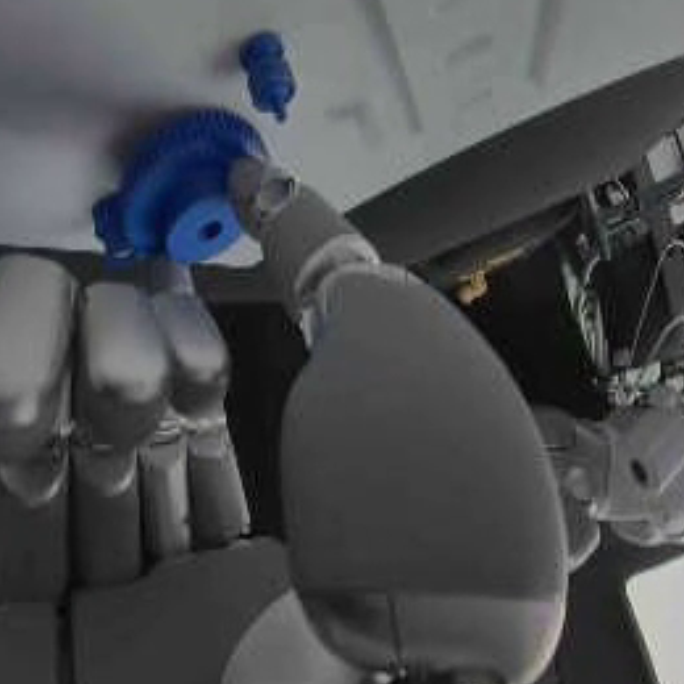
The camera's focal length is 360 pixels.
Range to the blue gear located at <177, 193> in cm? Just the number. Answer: 10.4
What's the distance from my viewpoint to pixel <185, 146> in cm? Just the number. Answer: 9.7
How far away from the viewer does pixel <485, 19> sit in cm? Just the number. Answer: 10.2
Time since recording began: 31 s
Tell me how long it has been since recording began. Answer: It has been 31 seconds since recording began.
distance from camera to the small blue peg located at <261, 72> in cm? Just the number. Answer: 8.5
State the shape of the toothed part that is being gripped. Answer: It is round, with teeth around its rim and a cylindrical hub.
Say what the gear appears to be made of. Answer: Blue plastic
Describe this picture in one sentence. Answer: A grey robotic hand holds a blue gear between its thumb and fingers, with a small blue part lying on a pale surface nearby and wiring visible off to the right.
